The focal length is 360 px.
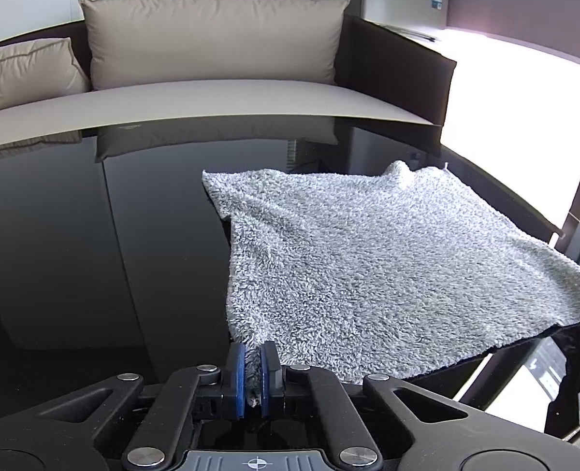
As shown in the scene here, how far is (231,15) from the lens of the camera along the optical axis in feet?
3.569

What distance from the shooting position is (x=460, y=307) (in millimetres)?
217

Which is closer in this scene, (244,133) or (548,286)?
(548,286)

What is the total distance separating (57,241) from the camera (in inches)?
10.05

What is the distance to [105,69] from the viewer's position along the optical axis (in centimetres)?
108.8

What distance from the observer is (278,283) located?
0.224m

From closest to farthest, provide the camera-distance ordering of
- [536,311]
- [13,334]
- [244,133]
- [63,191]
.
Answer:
[13,334] < [536,311] < [63,191] < [244,133]

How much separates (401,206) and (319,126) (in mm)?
277

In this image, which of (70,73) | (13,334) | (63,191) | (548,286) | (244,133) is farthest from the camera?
(70,73)

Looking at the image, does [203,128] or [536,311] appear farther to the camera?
[203,128]

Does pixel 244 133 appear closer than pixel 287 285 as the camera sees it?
No

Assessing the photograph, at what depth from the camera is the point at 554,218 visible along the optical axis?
38.6cm

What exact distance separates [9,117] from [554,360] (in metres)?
1.251

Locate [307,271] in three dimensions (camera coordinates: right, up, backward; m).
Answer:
(0.011, -0.023, -0.237)

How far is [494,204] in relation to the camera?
1.267 feet

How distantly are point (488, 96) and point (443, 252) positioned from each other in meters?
1.474

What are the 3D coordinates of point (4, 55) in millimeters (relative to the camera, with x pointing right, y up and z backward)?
(-950, 660, -836)

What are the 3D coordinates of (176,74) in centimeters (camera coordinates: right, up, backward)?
(-38.6, 57.9, -114.3)

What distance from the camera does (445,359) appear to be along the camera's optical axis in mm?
181

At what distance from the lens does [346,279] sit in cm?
23.3

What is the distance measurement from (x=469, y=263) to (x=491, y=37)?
1.479m

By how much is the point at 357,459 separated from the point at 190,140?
468mm

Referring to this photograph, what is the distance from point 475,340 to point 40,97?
1363 mm
